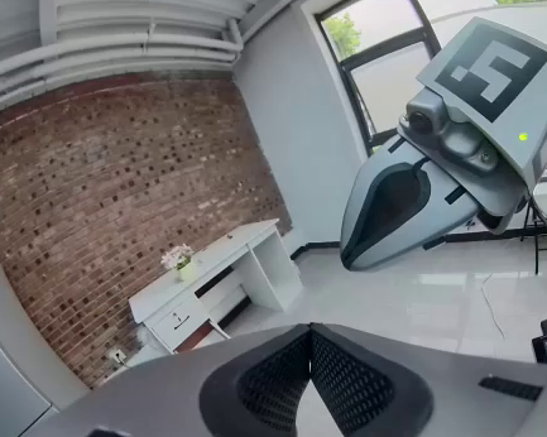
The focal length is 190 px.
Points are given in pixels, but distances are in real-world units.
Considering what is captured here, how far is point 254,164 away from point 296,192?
0.61 meters

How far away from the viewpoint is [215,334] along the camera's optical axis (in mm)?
1198

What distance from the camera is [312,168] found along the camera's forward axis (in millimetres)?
2080

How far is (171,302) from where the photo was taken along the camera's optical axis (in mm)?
1020

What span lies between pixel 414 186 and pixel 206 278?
1.27 metres

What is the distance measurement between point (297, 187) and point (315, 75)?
1.26 meters

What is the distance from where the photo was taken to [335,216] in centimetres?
214.0

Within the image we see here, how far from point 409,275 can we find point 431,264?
0.758 feet

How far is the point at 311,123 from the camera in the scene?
6.127 ft

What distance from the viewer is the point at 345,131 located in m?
1.68

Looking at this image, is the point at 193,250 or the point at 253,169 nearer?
the point at 193,250

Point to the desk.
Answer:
(215, 275)

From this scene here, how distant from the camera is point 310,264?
218.4cm

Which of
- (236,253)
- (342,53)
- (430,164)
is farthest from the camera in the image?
(342,53)

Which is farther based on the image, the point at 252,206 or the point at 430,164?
the point at 252,206

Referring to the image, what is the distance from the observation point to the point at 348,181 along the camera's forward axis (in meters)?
1.86

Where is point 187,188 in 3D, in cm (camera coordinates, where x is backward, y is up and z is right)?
(-176.3, 27.8, -80.5)

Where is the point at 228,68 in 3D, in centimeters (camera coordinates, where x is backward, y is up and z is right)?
(-214.9, 191.4, -65.1)
